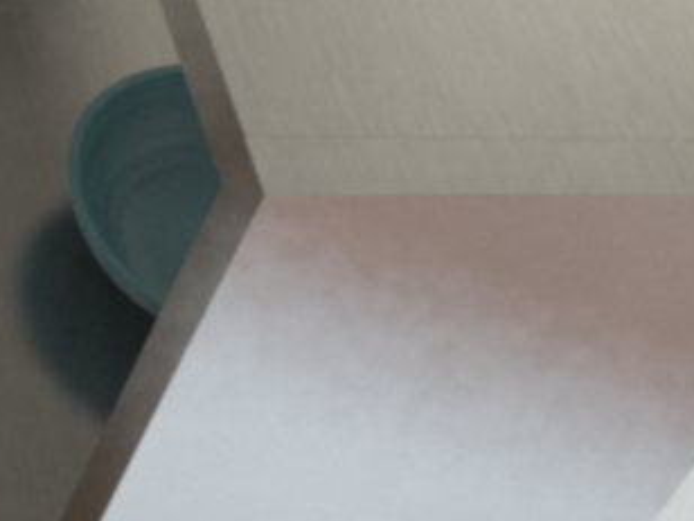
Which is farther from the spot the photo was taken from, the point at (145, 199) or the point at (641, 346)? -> The point at (145, 199)
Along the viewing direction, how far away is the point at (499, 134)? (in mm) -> Roughly 629 mm
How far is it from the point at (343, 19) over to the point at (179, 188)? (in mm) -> Roughly 217 mm
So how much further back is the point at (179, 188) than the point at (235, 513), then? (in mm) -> Roughly 153 mm
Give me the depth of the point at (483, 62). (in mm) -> Roughly 642 mm
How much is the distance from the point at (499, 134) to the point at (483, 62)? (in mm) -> Roughly 22 mm
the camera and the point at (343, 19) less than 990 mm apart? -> Yes
